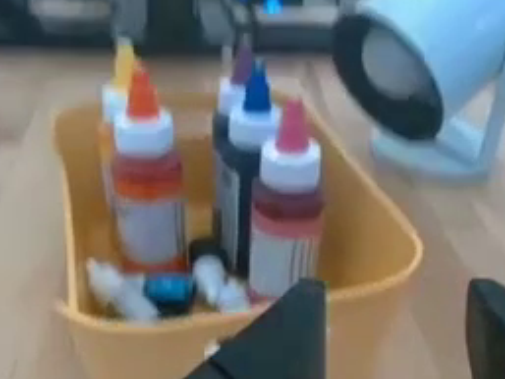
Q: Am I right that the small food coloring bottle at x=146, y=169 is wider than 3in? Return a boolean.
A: false
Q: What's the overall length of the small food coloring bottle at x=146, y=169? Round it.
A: 4in
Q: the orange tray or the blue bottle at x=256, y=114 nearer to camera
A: the orange tray
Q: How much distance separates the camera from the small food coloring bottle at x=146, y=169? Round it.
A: 12in
